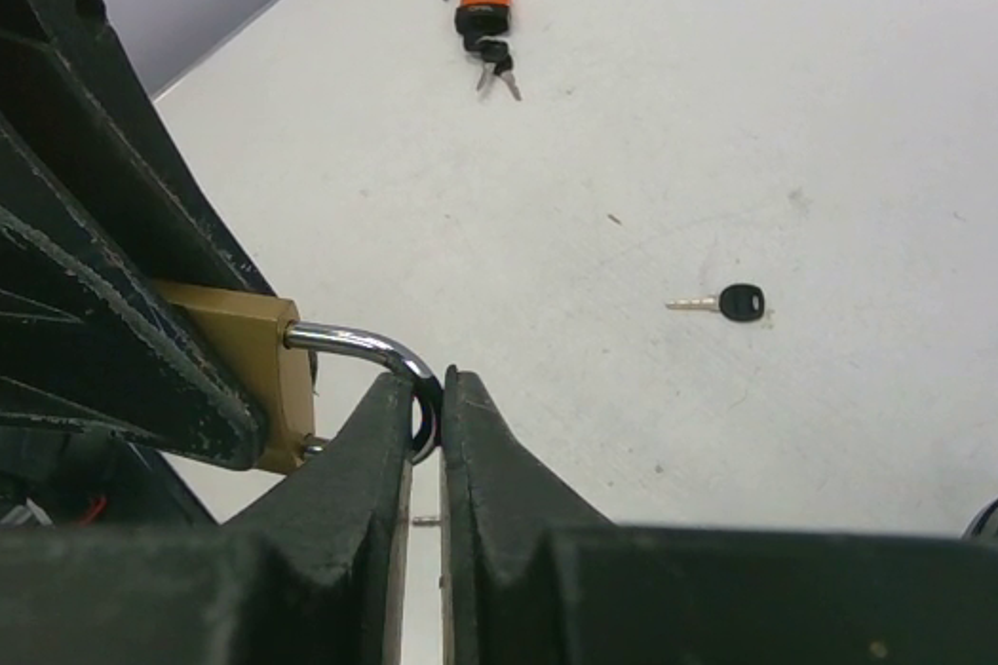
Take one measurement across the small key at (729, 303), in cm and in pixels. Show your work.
Actual size ≈ 6.3 cm
Endpoints: (668, 303), (765, 303)
Size in the image = 765 − 668 = 97 px
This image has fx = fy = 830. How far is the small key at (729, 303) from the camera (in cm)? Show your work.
Depth = focal length × actual size ÷ size in the image = 830 × 6.3 ÷ 97 = 53.9 cm
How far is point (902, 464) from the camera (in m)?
0.492
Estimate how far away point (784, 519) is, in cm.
48.9
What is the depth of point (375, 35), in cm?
72.5
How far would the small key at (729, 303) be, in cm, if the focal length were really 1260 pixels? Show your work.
Depth = focal length × actual size ÷ size in the image = 1260 × 6.3 ÷ 97 = 81.8 cm
